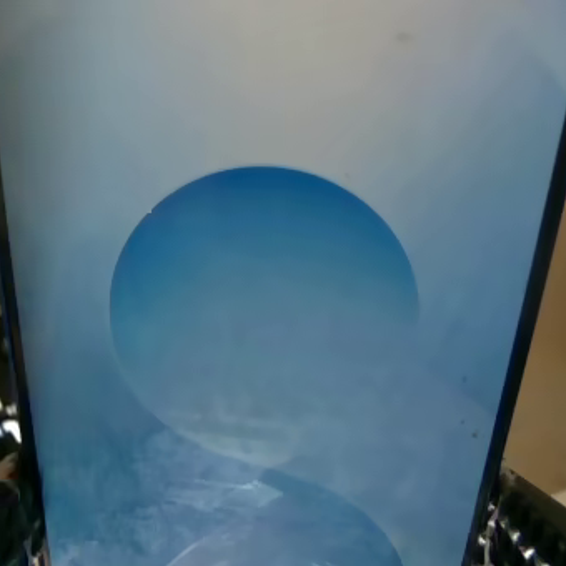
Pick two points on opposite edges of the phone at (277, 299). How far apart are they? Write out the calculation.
Real size: about 7.9 cm
Edge pixels: (5, 299), (538, 299)
Apparent size = 538 - 5 = 533 px
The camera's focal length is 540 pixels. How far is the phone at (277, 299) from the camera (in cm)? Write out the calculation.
Depth = focal length * real size / apparent size = 540 * 7.9 / 533 = 8.0 cm
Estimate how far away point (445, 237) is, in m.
0.077
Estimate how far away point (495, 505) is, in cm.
9.0
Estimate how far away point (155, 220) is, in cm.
7.6
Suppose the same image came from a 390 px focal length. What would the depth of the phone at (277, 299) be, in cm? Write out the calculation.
Depth = focal length * real size / apparent size = 390 * 7.9 / 533 = 5.8 cm
